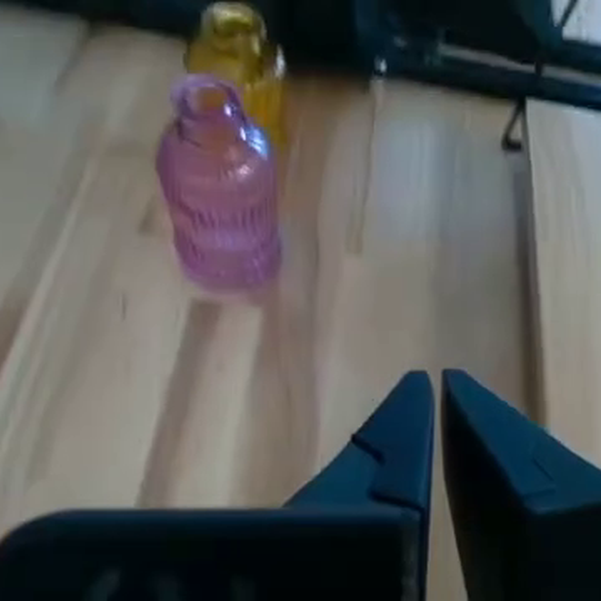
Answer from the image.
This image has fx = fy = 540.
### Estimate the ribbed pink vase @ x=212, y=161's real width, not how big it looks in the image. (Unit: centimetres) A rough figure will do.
6

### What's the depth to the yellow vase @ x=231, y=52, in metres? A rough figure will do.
0.31

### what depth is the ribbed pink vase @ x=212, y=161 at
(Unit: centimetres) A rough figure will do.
26

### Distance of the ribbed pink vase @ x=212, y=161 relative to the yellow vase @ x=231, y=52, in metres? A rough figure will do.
0.10

